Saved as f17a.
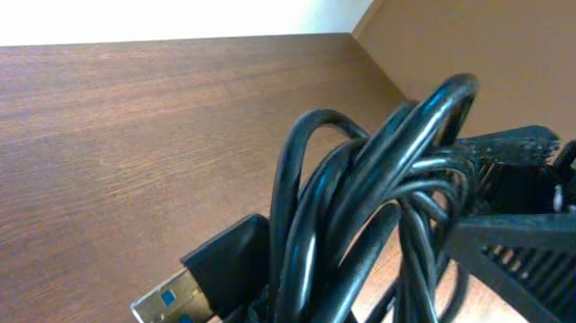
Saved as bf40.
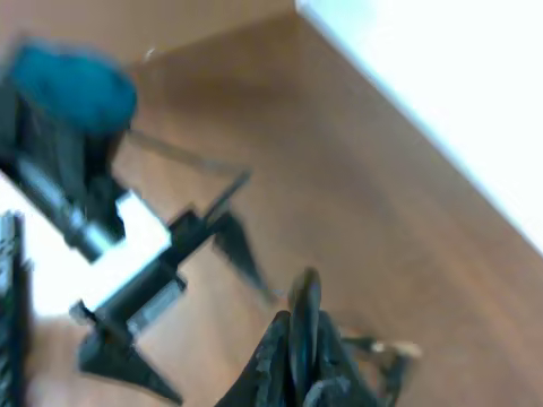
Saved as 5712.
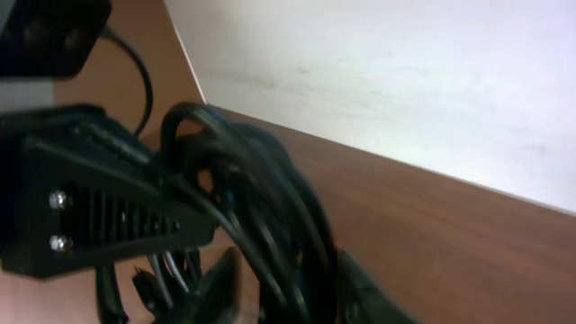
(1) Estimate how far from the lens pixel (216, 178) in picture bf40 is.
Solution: 708mm.
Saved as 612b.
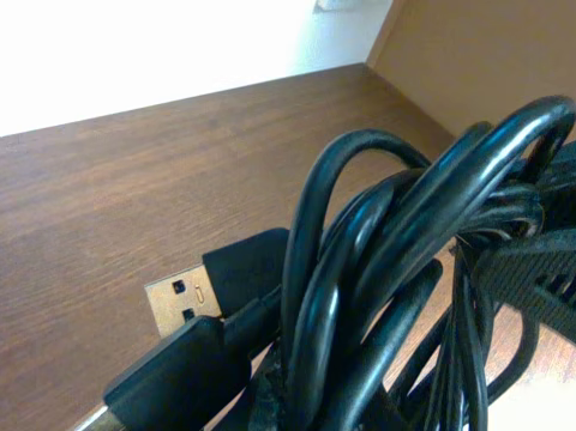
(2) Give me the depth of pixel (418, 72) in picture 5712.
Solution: 488mm.
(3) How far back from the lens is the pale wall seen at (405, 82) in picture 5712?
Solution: 513mm.
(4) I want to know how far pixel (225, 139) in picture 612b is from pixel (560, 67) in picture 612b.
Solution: 585mm.
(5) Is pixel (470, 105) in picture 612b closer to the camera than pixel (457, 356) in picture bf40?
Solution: No.
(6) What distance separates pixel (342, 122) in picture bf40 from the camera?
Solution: 749mm.
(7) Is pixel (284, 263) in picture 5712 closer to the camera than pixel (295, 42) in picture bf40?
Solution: Yes.
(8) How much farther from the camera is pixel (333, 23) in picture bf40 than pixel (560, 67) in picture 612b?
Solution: 203mm.
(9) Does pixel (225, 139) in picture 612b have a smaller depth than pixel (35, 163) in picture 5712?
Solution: No.
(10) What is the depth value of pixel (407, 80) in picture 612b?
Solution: 847mm.
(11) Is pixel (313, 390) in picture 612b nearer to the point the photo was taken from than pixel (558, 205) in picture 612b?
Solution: Yes.
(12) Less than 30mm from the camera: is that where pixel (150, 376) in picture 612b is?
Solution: No.
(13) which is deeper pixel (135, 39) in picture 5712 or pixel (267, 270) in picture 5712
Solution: Pixel (135, 39) in picture 5712.
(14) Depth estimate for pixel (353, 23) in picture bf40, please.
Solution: 751mm.
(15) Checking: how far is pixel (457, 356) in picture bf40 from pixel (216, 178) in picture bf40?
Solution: 493mm.
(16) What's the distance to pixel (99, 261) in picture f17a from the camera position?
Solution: 343mm.
